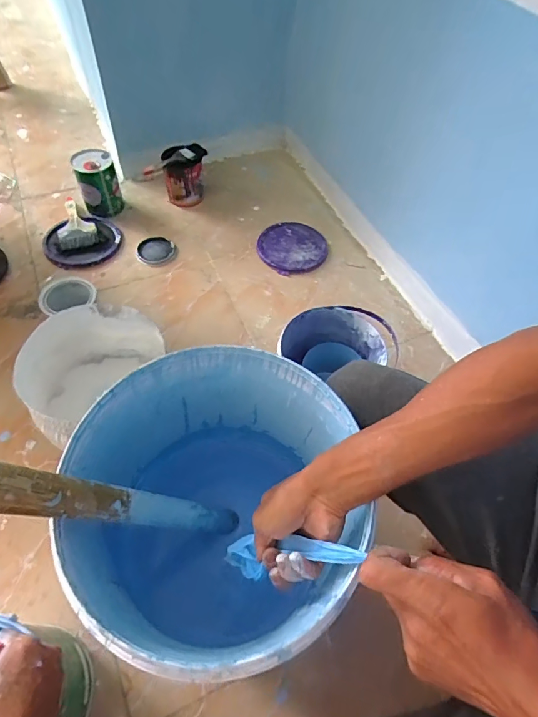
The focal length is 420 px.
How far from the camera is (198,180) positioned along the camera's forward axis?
3.688 feet

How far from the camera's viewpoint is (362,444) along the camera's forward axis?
1.279ft

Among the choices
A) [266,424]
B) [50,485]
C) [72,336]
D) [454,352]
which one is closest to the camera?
[50,485]

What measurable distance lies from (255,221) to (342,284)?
31.8cm

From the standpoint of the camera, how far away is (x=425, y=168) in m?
0.83

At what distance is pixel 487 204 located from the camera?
2.594 ft

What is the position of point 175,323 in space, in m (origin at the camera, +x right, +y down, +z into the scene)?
(-0.206, -0.078, 0.937)

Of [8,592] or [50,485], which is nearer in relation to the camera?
[50,485]

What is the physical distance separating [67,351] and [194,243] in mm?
442

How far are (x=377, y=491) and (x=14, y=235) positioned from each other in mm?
1094

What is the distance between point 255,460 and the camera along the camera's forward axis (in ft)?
2.21

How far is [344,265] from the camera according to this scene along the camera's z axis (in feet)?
3.52

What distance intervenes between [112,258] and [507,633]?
40.73 inches

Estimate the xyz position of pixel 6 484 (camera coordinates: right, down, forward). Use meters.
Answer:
(-0.192, 0.092, 0.316)

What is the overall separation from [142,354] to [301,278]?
17.11 inches

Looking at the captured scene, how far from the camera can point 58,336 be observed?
75.9cm

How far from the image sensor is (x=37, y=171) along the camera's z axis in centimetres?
120.7

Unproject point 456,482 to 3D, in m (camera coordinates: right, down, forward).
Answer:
(0.210, 0.139, 0.476)

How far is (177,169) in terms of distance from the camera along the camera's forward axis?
1080mm

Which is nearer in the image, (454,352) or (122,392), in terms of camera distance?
(122,392)

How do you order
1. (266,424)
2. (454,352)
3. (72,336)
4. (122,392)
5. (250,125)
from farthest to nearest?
(250,125), (454,352), (72,336), (266,424), (122,392)

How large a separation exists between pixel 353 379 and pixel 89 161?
35.44 inches

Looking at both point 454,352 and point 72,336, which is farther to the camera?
point 454,352
